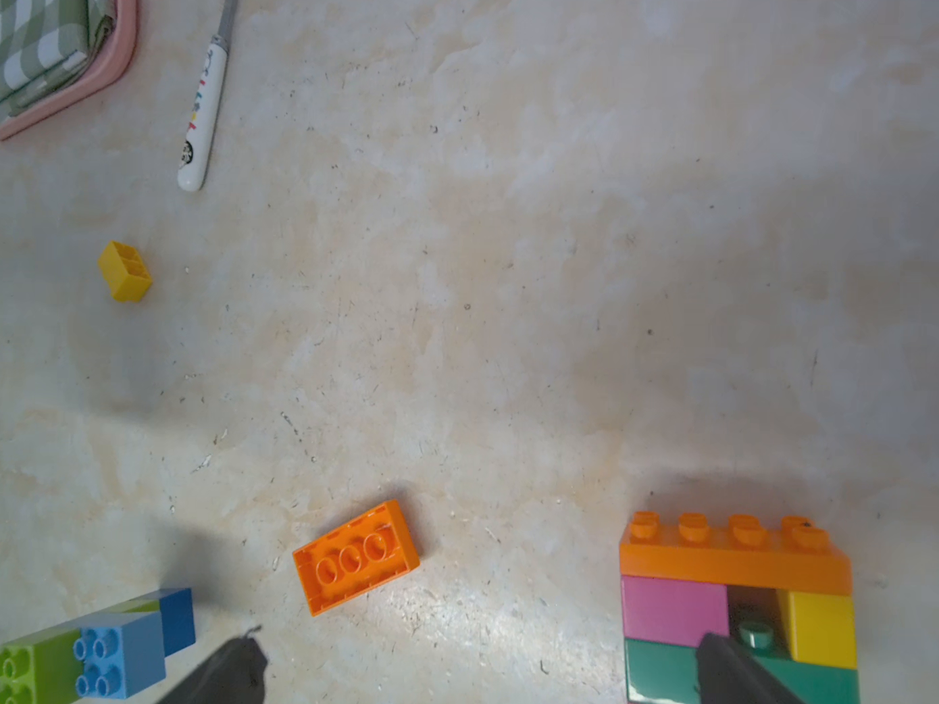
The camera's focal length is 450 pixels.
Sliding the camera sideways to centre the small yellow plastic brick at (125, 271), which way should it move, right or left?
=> left
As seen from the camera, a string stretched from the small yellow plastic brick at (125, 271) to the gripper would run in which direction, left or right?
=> right
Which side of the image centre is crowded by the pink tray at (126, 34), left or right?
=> left
